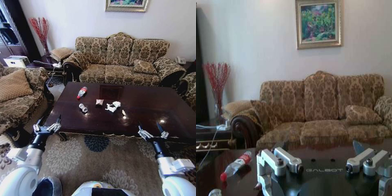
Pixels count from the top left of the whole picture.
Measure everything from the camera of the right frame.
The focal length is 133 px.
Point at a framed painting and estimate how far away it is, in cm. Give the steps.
Pixel: (319, 24)
Opposite edges: (296, 24), (341, 23)
Span in the image = sqrt((341 - 296)^2 + (24 - 23)^2) = 45 px
True span: about 78.3 cm
Distance = focal length * true span / span in the image = 133 * 78.3 / 45 = 231.4 cm
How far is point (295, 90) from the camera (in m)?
2.160
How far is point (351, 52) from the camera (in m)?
2.376
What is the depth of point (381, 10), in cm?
229.3
